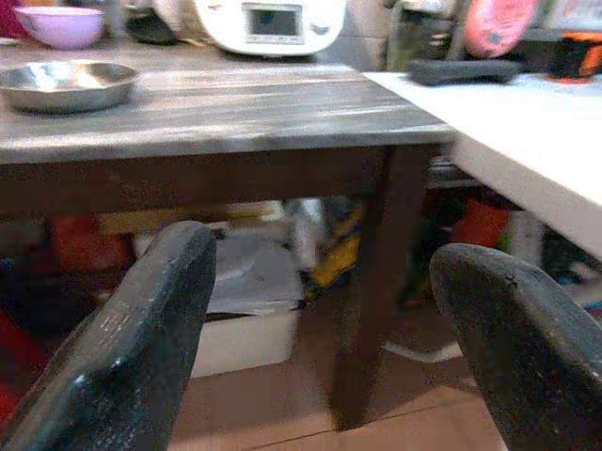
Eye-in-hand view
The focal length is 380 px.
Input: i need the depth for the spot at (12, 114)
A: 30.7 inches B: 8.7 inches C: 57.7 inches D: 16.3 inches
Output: D: 16.3 inches
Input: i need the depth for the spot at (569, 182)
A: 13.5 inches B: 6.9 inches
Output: A: 13.5 inches
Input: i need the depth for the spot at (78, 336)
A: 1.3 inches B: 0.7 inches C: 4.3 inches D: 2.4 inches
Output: D: 2.4 inches
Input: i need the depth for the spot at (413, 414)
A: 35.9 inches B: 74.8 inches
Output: A: 35.9 inches
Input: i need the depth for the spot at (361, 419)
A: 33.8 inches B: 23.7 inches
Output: A: 33.8 inches
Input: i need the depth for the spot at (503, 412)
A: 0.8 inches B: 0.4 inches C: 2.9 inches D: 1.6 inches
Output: C: 2.9 inches
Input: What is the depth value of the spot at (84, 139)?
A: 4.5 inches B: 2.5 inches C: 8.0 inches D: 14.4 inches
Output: D: 14.4 inches
